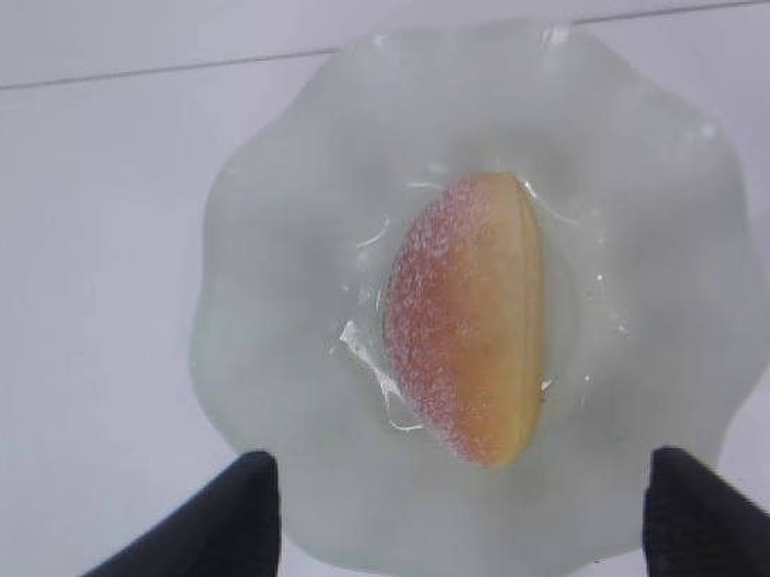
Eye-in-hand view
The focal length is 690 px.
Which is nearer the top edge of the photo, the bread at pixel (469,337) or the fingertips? The bread at pixel (469,337)
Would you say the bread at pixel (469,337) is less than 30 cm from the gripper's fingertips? Yep
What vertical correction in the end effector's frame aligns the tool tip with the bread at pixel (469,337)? Down: 2.6 cm
